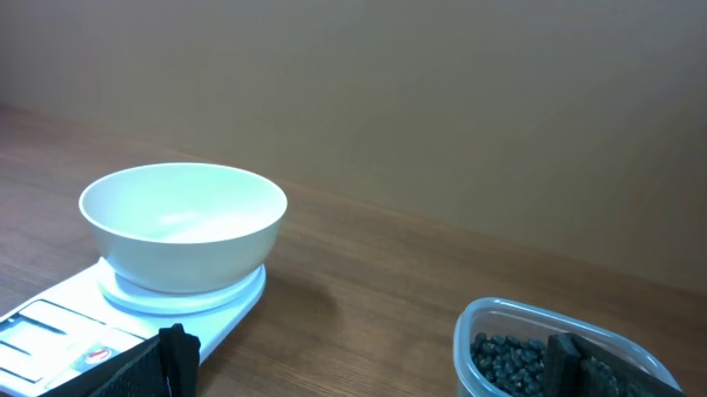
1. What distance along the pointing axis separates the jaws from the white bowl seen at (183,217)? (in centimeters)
29.1 cm
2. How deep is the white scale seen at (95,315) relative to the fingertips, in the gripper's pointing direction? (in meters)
0.167 m
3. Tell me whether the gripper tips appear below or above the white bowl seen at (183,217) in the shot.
below
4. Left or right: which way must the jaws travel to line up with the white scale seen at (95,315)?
left
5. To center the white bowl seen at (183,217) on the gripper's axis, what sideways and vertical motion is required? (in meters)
left: 0.202 m and down: 0.103 m
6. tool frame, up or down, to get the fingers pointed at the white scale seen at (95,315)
down
